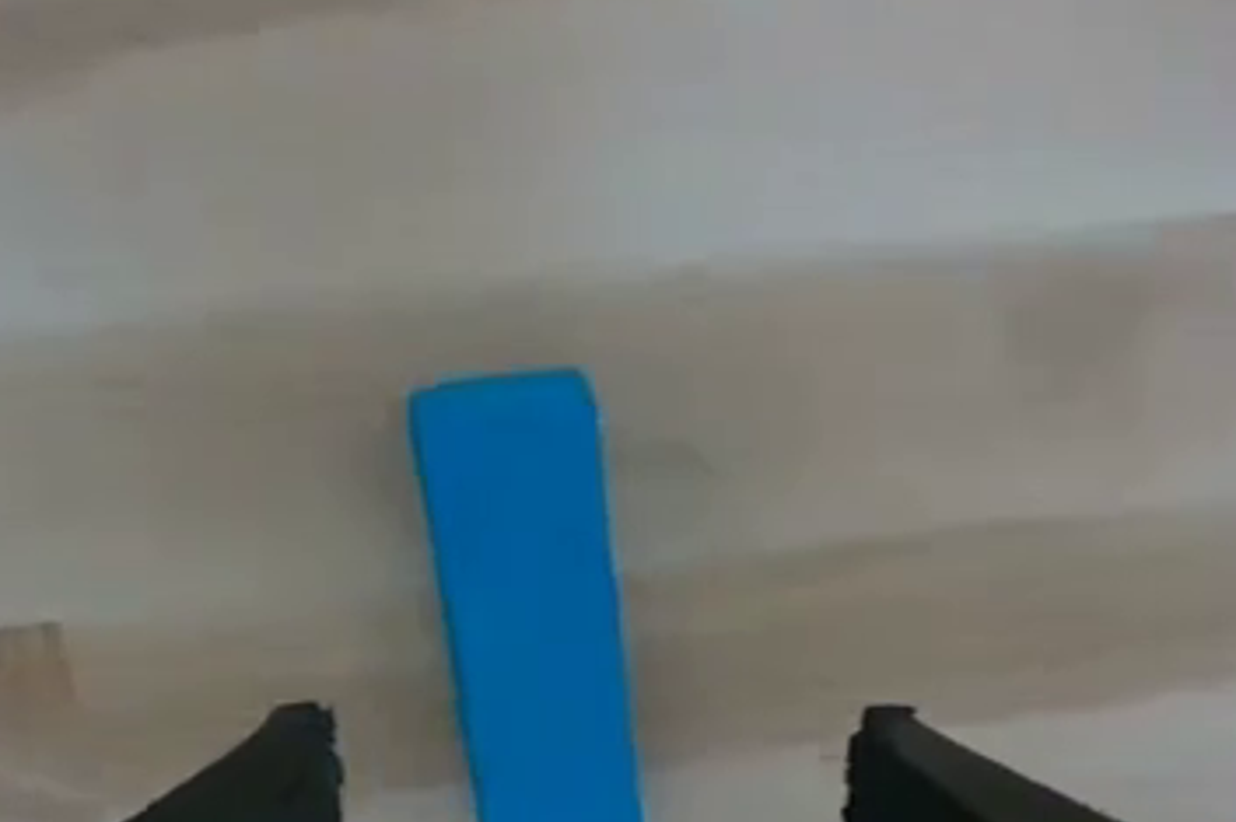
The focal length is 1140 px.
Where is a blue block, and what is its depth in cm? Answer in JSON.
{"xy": [502, 424], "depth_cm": 15.5}
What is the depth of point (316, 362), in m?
0.165
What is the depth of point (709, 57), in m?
0.155
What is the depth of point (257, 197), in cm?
15.8
